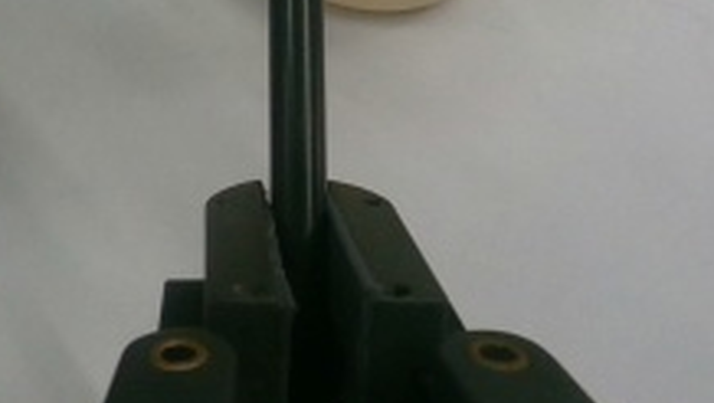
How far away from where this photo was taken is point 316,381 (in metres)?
0.088

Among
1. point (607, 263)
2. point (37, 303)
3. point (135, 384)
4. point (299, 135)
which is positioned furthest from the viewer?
point (607, 263)

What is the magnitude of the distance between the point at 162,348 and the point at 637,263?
201mm

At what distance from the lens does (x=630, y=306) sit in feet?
0.749

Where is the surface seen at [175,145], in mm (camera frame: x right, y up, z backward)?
(-59, 18, -225)

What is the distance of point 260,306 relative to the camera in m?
0.071

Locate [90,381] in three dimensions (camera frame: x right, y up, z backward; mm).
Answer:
(-67, -45, -169)

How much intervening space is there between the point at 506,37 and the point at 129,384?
26.7 centimetres

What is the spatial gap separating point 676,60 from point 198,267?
0.224 m

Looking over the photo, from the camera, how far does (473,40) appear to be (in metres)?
0.297

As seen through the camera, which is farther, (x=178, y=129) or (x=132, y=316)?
(x=178, y=129)

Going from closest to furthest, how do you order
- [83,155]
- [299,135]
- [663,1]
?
[299,135]
[83,155]
[663,1]

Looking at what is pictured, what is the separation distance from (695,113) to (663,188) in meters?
0.050

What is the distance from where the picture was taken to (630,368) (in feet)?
0.700

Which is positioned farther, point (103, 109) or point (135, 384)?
point (103, 109)

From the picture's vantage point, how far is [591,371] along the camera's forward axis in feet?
0.687

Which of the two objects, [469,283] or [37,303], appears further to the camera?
[469,283]

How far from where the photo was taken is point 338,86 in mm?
261

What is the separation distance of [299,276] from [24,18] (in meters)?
0.213

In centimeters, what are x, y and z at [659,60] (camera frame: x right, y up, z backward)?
(12.1, 5.7, -31.6)

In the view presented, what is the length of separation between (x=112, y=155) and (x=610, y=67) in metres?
0.201

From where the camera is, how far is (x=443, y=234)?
0.750 feet

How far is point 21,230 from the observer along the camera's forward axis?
0.191 meters
